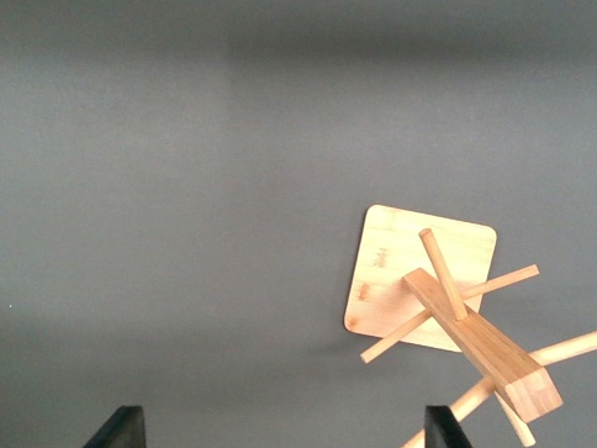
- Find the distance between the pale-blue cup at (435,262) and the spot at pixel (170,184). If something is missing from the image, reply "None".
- None
- the depth at the rack at (458,320)? If something is missing from the image, reply "None".
- About 0.37 m.
